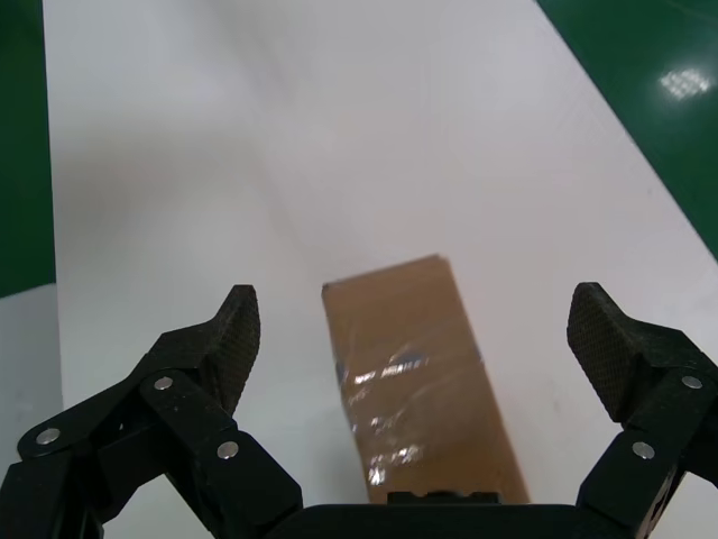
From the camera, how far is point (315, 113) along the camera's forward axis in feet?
1.728

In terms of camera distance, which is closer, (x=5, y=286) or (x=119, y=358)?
(x=119, y=358)

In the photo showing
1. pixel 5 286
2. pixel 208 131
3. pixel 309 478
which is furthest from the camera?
pixel 5 286

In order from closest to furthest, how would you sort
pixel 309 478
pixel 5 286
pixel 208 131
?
1. pixel 309 478
2. pixel 208 131
3. pixel 5 286

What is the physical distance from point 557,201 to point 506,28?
0.235 meters

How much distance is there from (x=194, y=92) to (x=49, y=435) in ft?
1.739

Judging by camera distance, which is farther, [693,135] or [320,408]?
[693,135]

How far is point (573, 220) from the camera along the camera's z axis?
45.5 centimetres

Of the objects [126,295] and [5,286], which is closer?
[126,295]

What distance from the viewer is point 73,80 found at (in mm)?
578

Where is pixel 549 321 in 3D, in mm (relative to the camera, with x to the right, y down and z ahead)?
(167, 46, 419)

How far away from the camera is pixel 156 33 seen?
1.964ft

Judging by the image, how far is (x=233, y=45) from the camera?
1.898ft

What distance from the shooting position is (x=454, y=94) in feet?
1.721

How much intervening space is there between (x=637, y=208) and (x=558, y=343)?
0.533ft

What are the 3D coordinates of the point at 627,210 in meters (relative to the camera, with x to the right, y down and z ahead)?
(0.258, -0.057, 0.456)

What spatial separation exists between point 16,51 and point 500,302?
1.873 m

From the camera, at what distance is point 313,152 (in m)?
0.506

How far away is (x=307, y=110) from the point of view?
1.737 feet

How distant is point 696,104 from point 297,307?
4.845 ft

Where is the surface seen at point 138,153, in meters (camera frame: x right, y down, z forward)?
(-0.231, -0.122, 0.527)

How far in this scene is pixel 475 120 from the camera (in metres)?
0.509

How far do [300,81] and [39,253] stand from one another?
106.5 cm
